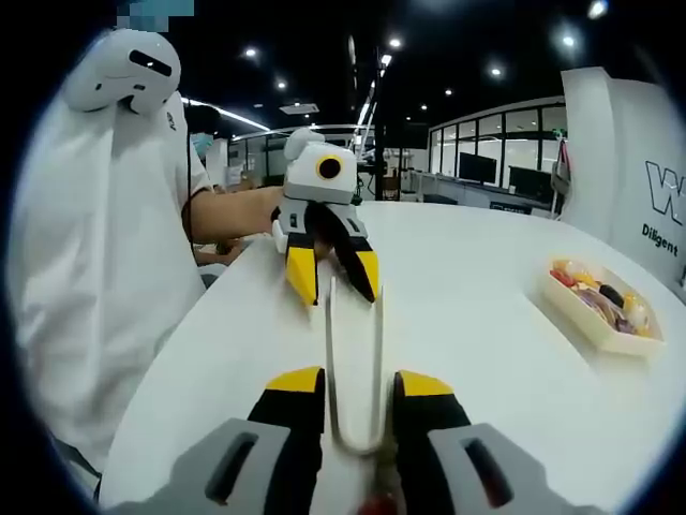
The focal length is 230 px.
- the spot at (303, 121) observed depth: 4.604 m.
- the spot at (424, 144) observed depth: 2.278 m.
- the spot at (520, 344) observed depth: 0.136 m.
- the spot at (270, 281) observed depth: 0.226 m.
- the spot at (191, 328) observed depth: 0.149 m.
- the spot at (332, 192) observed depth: 0.225 m.
